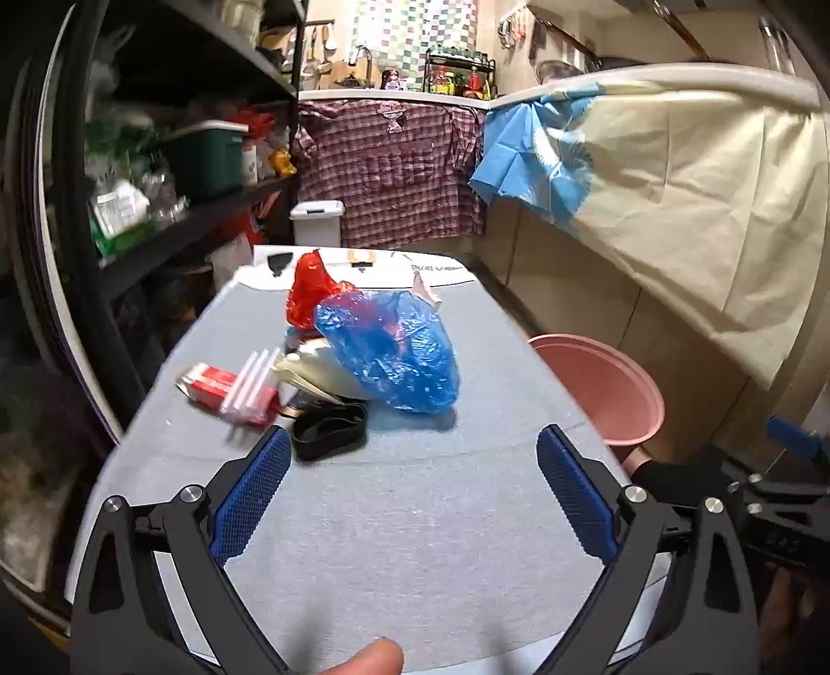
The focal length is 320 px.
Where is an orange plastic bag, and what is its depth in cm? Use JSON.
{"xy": [312, 286], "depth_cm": 31.7}
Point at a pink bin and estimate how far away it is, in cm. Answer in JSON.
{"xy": [615, 392], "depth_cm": 47.8}
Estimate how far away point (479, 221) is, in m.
1.311
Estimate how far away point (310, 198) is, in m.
1.204
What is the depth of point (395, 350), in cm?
27.9
